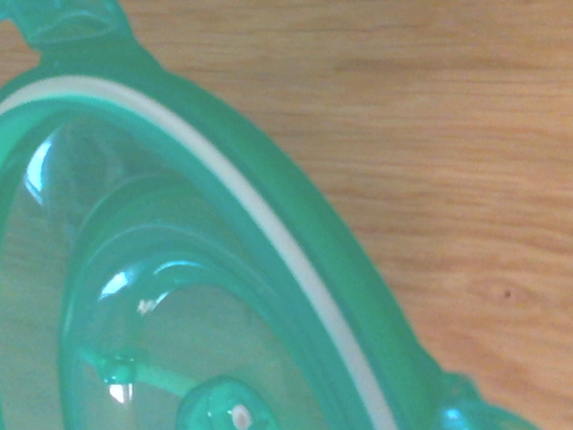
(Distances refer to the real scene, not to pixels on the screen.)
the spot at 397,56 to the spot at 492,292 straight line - 5.8 centimeters.
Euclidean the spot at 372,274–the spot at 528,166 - 4.2 centimeters.
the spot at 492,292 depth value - 21.1 centimeters.
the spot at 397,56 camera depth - 20.5 centimeters.
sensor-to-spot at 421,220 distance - 21.4 centimeters.
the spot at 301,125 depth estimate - 22.2 centimeters.
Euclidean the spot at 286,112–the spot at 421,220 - 4.2 centimeters.
